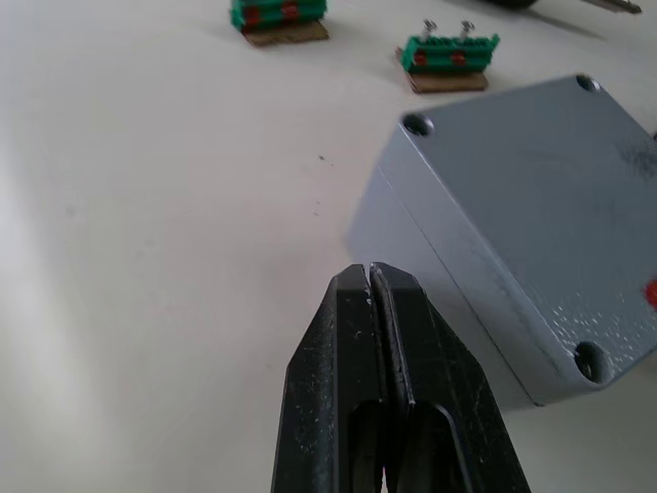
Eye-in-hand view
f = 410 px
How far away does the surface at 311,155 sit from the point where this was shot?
16.0 centimetres
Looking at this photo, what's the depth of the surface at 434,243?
10.0 centimetres
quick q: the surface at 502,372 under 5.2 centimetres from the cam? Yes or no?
No
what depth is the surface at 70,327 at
11.2 centimetres
